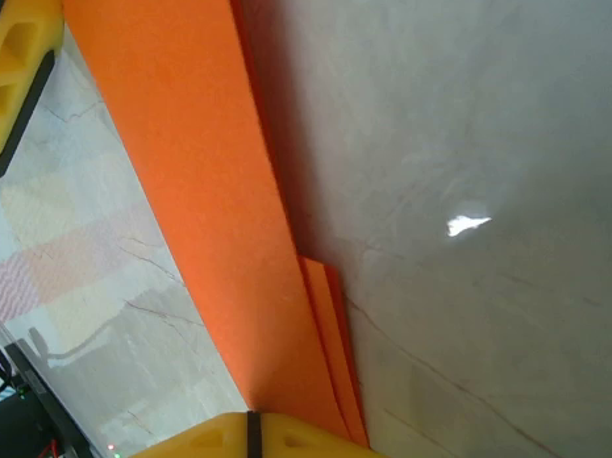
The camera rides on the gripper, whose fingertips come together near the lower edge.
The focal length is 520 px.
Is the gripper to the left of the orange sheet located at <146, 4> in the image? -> Nope.
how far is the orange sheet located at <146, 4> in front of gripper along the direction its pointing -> 0.3 inches from the fingertips.
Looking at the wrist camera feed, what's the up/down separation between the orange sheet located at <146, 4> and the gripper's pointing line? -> Moving 2.8 inches up aligns it.
